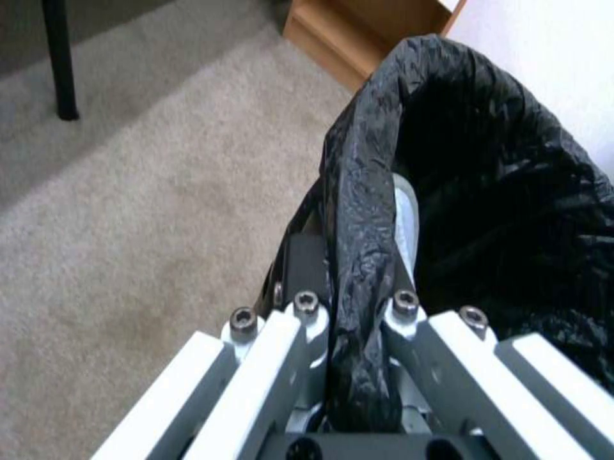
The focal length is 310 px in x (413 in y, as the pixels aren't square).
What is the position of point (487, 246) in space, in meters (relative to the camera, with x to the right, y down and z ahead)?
(0.126, 0.010, 0.211)

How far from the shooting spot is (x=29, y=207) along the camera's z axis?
1.324 feet

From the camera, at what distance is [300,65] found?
2.860 feet

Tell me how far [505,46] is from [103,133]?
1.196m

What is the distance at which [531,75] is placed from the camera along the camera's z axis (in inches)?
41.27

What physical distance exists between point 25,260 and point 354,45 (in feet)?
2.838

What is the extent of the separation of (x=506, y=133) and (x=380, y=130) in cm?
10.7

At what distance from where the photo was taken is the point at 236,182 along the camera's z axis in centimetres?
57.3

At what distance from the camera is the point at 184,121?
1.933 feet

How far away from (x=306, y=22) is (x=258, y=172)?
45.7 cm

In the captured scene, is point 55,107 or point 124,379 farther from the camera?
point 55,107

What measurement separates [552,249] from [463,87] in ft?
0.316

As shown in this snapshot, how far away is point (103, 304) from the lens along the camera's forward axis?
38.9 cm

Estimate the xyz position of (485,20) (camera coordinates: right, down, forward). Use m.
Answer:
(0.612, -0.522, 1.031)

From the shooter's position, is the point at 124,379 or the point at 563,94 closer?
the point at 124,379

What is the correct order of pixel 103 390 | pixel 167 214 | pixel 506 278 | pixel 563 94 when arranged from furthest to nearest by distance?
pixel 563 94 → pixel 167 214 → pixel 103 390 → pixel 506 278

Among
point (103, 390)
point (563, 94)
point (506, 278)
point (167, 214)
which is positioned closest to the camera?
point (506, 278)

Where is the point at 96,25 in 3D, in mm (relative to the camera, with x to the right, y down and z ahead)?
(-405, -298, 606)

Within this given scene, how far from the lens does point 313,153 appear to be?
713mm

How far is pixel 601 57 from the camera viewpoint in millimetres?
962

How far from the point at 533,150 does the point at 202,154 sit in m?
0.508

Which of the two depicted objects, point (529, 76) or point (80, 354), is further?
point (529, 76)

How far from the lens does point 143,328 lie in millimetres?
397
